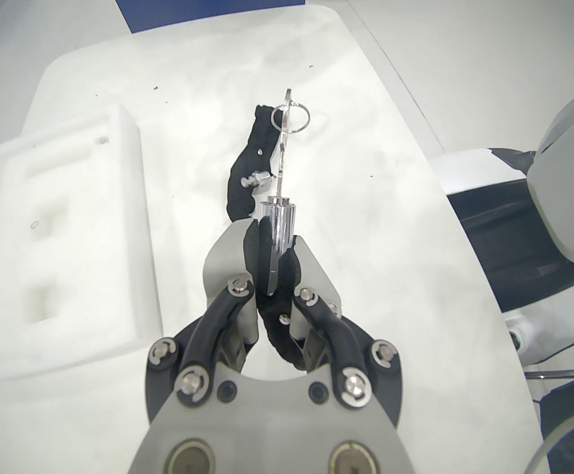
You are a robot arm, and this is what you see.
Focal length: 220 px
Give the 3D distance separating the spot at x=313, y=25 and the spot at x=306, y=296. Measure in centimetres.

That's roughly 52.7 cm.

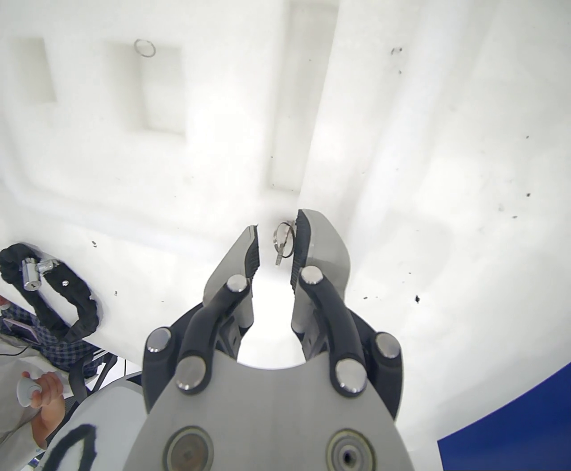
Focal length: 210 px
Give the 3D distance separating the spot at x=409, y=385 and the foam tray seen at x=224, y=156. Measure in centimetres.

That's roughly 32.9 cm.

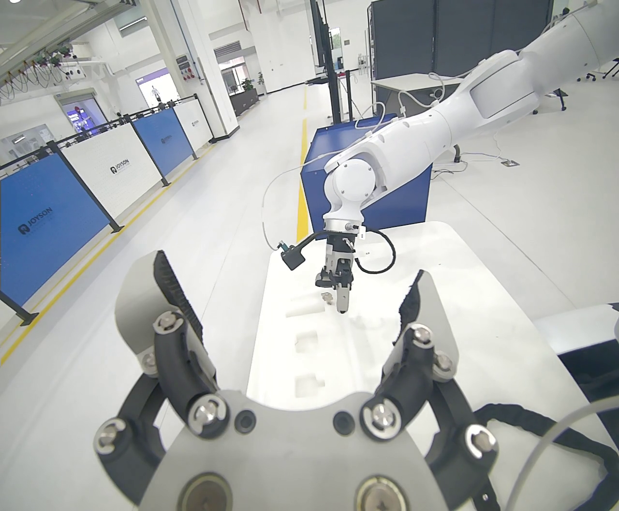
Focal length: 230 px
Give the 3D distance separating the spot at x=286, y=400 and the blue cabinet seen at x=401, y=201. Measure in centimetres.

That's roughly 68.6 cm.

